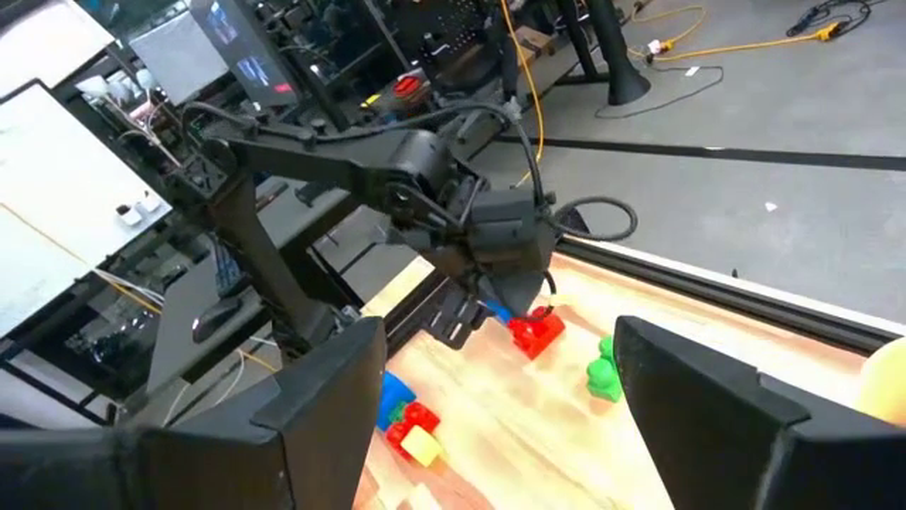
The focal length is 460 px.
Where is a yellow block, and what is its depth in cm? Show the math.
Location: (419, 444)
Endpoints: (409, 433), (434, 458)
Size in the image = √((434 − 409)² + (458 − 433)²) = 35 px
Physical size ≈ 4.2 cm
Depth = focal length × physical size / size in the image = 460 × 4.2 / 35 = 55.2 cm
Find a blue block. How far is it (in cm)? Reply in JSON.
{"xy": [398, 394], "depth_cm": 61.2}
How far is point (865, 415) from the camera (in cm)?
6.0
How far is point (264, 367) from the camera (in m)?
2.66
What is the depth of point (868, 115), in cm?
184.2
